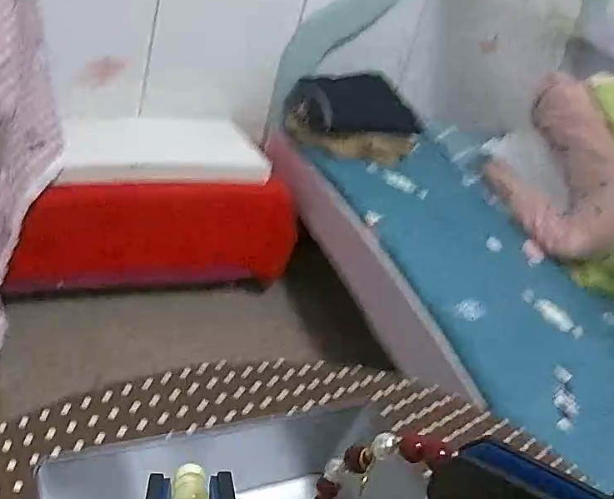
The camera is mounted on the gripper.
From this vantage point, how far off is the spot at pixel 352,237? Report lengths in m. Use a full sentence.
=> The camera sees the spot at pixel 352,237 at a depth of 1.18 metres.
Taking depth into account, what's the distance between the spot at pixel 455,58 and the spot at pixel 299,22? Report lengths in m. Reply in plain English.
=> Straight-line distance, the spot at pixel 455,58 to the spot at pixel 299,22: 0.59 metres.
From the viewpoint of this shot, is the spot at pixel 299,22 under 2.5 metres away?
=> yes
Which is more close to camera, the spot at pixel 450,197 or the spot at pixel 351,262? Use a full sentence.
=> In this photo, of the spot at pixel 450,197 and the spot at pixel 351,262, the one closer to the camera is the spot at pixel 351,262.
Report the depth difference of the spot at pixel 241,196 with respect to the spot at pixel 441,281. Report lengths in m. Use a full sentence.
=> Behind the spot at pixel 441,281, at a greater camera distance, sits the spot at pixel 241,196, by 0.23 metres.
